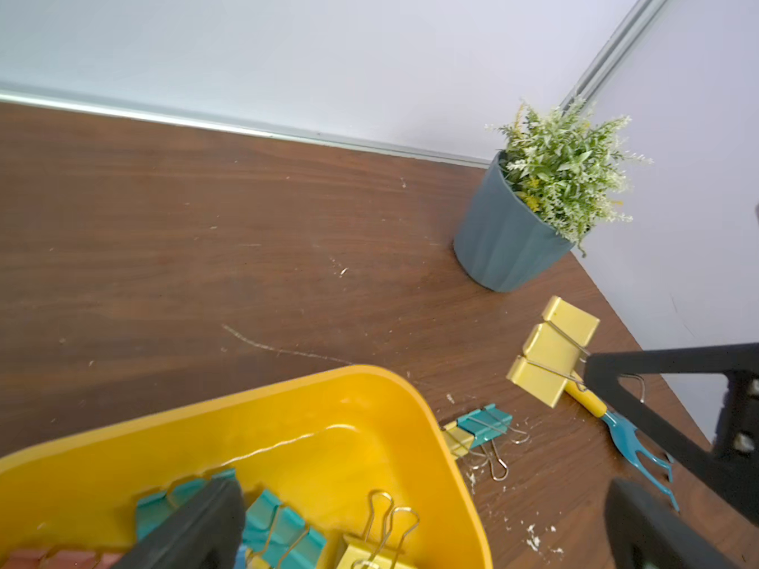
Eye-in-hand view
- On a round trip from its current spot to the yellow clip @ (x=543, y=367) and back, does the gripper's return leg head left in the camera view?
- Yes.
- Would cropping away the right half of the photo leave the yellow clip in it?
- No.
